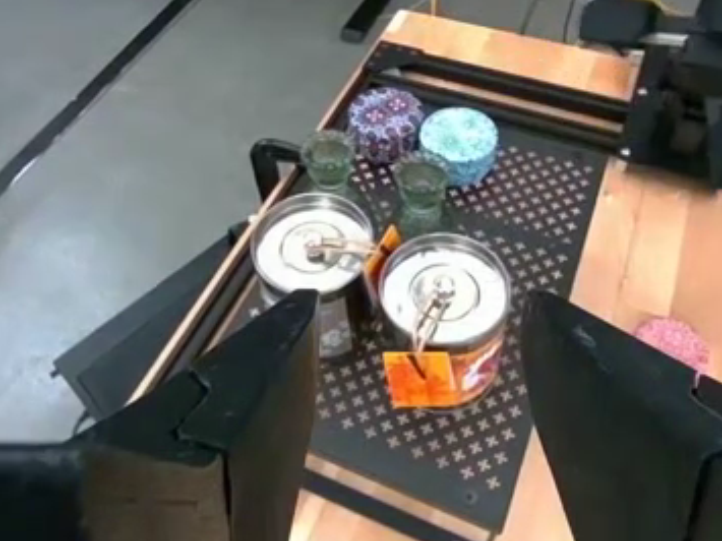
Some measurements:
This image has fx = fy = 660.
[request] gap between jaw tips and the purple-speckled holder at pixel column 385, row 112?
a. 85.0 inches
b. 186.6 inches
c. 38.7 inches
d. 17.6 inches
[reply] d
